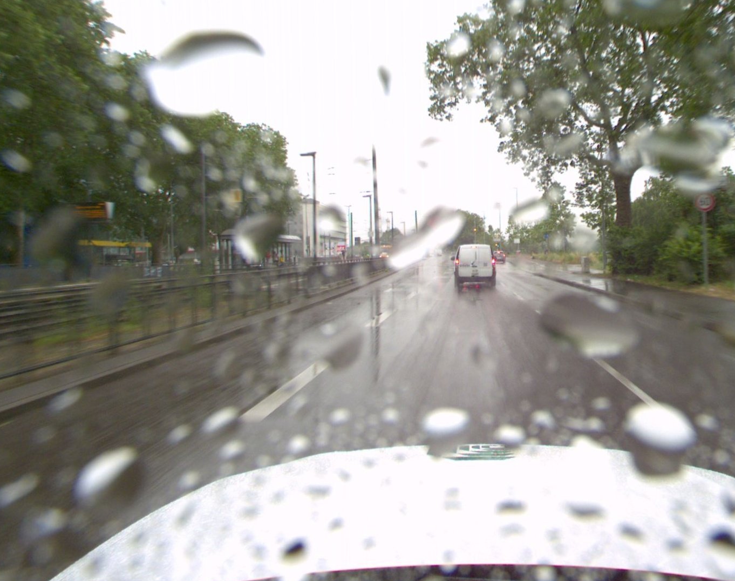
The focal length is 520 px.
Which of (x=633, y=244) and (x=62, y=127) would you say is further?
(x=62, y=127)

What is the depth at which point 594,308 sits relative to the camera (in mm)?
12764

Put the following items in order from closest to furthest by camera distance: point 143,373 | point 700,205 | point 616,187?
1. point 143,373
2. point 700,205
3. point 616,187

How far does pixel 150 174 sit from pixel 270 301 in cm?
3878

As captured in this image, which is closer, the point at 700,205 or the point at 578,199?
the point at 700,205

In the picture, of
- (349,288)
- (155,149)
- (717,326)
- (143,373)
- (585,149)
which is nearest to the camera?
(143,373)

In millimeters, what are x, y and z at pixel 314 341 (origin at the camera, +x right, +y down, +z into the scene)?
(-793, 826, 9173)

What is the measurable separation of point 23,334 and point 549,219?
178ft

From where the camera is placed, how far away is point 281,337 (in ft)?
31.9

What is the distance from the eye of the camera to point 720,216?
2240 centimetres

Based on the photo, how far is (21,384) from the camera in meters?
6.59

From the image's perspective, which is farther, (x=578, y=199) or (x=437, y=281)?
(x=578, y=199)

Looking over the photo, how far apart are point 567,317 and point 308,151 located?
34.9 ft

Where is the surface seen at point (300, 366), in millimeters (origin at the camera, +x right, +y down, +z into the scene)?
(-814, 980, 7368)

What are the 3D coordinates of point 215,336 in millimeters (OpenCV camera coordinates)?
(-2445, 726, 9585)

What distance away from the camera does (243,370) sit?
700 inches

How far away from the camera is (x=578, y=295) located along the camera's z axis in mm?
16155

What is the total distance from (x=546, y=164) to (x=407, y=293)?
15.7 m

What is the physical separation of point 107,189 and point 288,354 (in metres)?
43.7

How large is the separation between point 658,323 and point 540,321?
2346mm

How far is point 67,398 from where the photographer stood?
20.7 ft

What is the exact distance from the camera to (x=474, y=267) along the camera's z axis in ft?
67.4

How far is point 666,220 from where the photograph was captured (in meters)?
17.9
